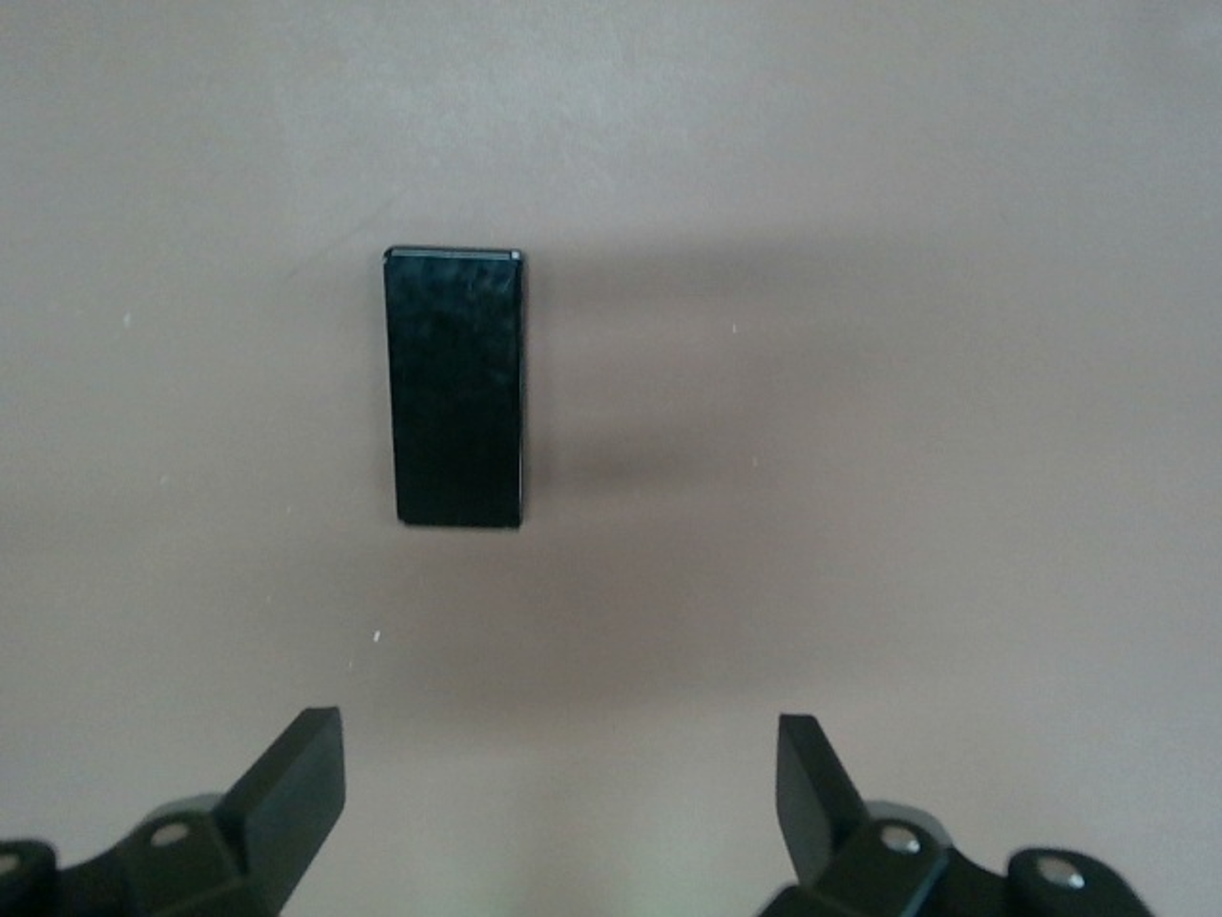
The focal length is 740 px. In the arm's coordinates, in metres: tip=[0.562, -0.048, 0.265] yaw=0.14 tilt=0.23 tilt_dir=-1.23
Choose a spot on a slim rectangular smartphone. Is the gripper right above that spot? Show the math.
Slim rectangular smartphone: pixel (451, 297)
Where the gripper would land: (568, 408)
Offset right in the image ≈ -0.058 m
Offset up in the image ≈ 0.065 m
Image right, in the arm's axes = (cos(yaw), sin(yaw)) = (cos(0.14), sin(0.14)) = (0.990, 0.140)
Image up, in the arm's axes = (-sin(yaw), cos(yaw)) = (-0.140, 0.990)
Move = offset right × image right + offset up × image up = -0.058 × (0.990, 0.140) + 0.065 × (-0.140, 0.990) = (-0.067, 0.056) m
Target = tip + move = (0.562, -0.048) + (-0.067, 0.056) = (0.495, 0.008) m
Length of the move = √((-0.067)² + 0.056²) = 0.087 m
Lined up (within 0.02 m)? 0.087 ≥ 0.02, so no
